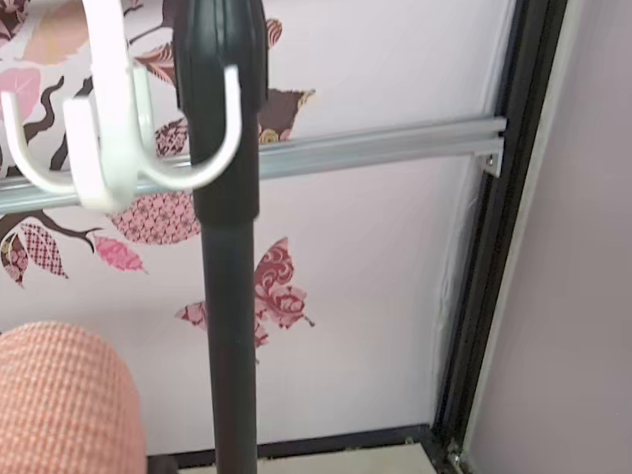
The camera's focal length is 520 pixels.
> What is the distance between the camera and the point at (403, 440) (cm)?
I'd say 85.3 centimetres.
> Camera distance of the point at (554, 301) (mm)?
It's 665 millimetres away.
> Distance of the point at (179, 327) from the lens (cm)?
That's 68.6 centimetres.
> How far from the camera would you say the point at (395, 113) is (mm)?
That's 629 millimetres.
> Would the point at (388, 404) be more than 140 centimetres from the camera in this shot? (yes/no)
No
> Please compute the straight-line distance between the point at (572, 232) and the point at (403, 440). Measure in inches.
My estimate is 15.0 inches.
